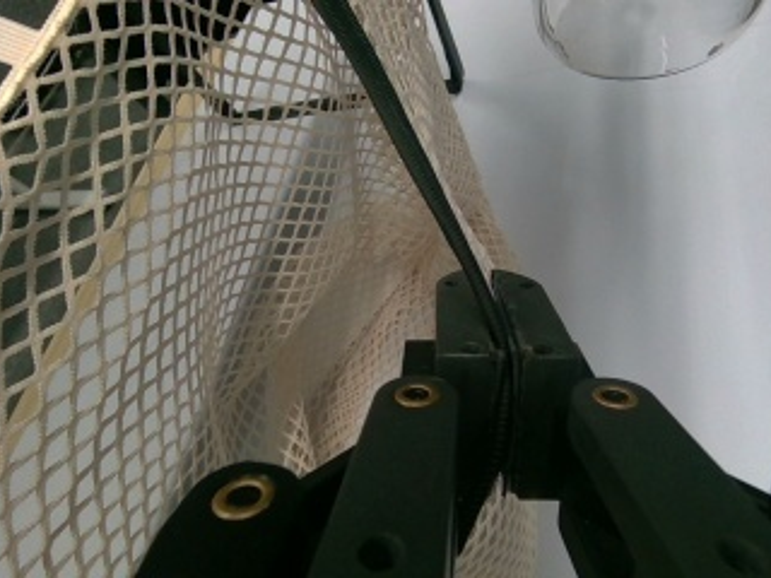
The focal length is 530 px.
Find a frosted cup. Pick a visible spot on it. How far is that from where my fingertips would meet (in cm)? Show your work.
Where the fingertips would meet: at (485, 324), depth ≈ 11.4 cm
Frosted cup: at (615, 39), depth ≈ 32.6 cm
Forward = object depth - fingertip depth = 32.6 - 11.4 = 21.2 cm
Right of the fingertips ≈ 10.0 cm
Down from the fingertips ≈ -16.4 cm
Total distance = sqrt(forward^2 + right^2 + down^2) = sqrt(21.2^2 + 10.0^2 + (-16.4)^2) = 28.6 cm
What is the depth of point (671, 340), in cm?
22.3
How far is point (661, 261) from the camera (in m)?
0.242
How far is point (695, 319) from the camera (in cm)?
22.4
